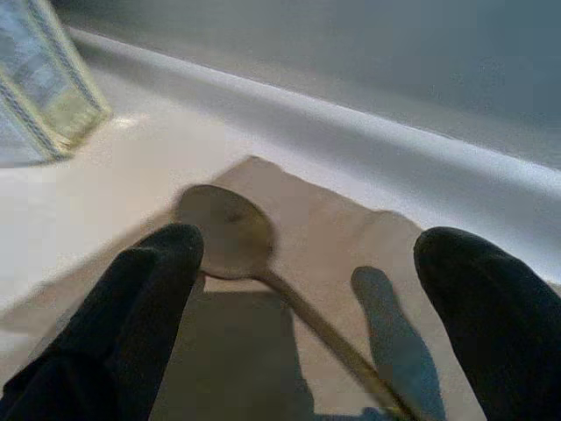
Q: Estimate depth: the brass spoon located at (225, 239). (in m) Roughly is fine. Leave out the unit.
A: 0.17
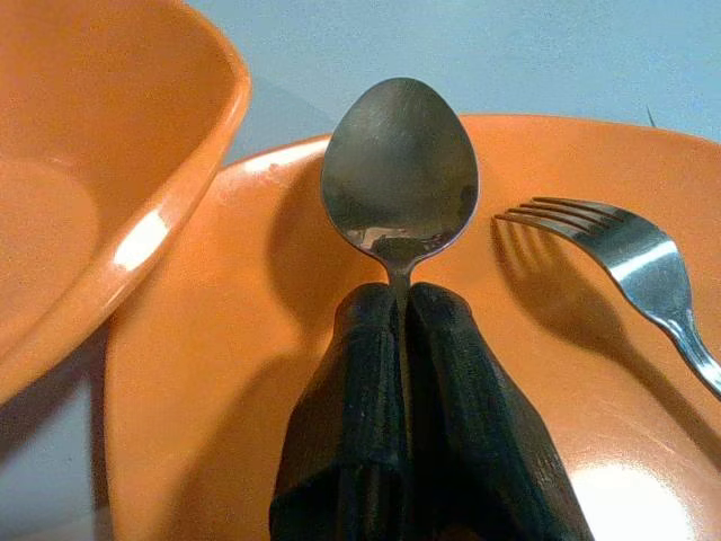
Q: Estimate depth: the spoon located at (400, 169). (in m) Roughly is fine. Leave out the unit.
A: 0.13
